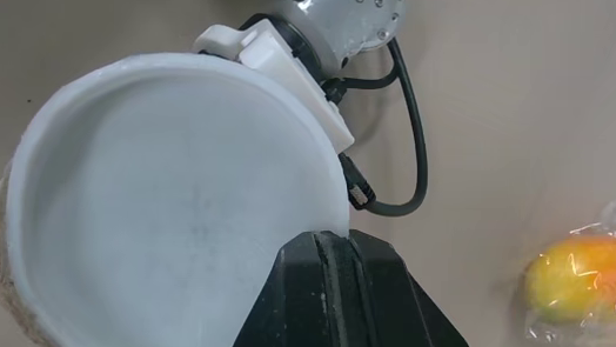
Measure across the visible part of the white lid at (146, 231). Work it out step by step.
Physical size ≈ 6.7 cm
Endpoints: (58, 345), (266, 78)
Apparent size = sqrt((266 - 58)^2 + (345 - 78)^2) = 338 px
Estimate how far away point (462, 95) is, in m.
0.307
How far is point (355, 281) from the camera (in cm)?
7.2
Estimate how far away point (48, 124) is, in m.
0.084
